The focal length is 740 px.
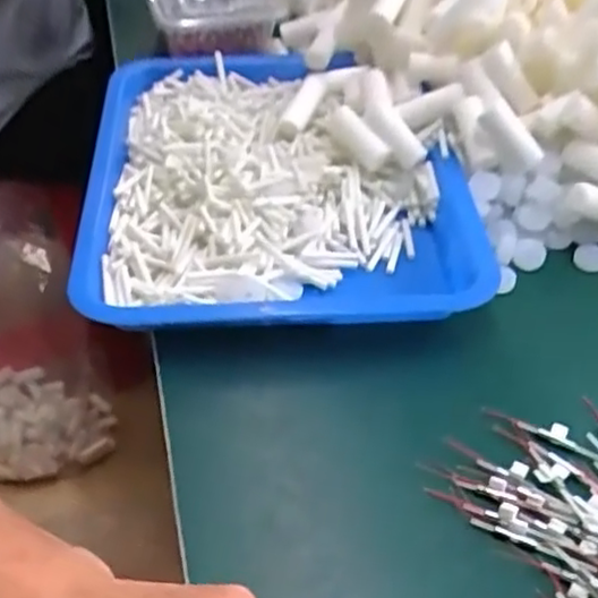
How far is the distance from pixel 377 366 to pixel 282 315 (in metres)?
0.066

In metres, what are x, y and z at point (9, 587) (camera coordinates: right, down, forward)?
(-0.110, 0.109, 0.262)

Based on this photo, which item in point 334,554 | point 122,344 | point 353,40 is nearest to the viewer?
point 334,554

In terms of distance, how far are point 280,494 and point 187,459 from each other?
0.056 m

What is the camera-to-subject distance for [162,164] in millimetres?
552

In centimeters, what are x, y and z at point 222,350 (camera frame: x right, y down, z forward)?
(-4.8, 3.3, 45.7)

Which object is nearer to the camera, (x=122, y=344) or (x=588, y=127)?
(x=588, y=127)

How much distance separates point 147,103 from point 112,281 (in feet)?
0.706

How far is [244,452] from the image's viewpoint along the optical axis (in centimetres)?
40.3

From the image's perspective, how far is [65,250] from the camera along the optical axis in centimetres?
112.6

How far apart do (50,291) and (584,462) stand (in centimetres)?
92.1

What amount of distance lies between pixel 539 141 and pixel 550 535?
11.77 inches

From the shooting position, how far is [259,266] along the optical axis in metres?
0.480

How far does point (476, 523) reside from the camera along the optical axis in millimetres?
365

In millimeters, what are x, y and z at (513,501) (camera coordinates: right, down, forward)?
(108, 103, 371)

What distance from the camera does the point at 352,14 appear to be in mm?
645

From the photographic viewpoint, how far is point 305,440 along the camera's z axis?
410 millimetres

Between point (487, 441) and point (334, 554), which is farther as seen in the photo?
point (487, 441)

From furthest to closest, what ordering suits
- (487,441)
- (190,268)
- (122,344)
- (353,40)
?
(122,344), (353,40), (190,268), (487,441)

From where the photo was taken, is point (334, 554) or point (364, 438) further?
point (364, 438)

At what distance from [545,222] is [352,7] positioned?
0.259m

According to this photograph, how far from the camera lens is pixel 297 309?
44.3cm

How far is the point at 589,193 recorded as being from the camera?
0.522 m
